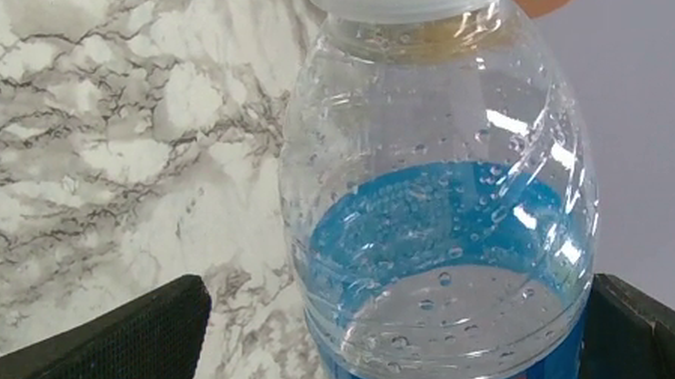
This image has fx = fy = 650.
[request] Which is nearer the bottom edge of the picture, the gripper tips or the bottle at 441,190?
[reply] the gripper tips
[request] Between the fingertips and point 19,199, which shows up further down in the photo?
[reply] the fingertips
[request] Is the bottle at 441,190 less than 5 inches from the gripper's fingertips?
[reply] yes
